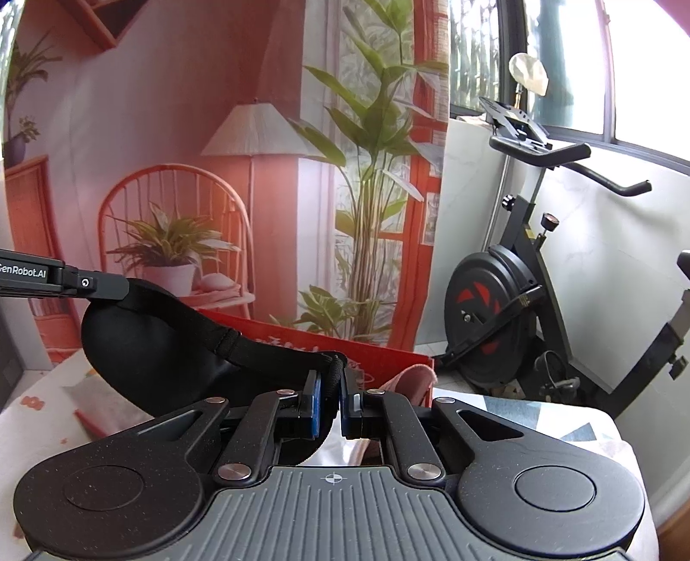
| sensor-to-pixel <472, 97> distance | 120.6cm |
| closest to lens, pixel <469, 479> or pixel <576, 241> | Pixel <469, 479> |
| pixel <125, 140> depth (from camera) | 56.7cm |
| d_depth(pixel <452, 237>, pixel <186, 237>) | 51.1cm |
| pixel <452, 237> ↔ pixel <469, 479> distance | 129.8cm |
| camera depth of pixel <120, 268> | 70.5cm |
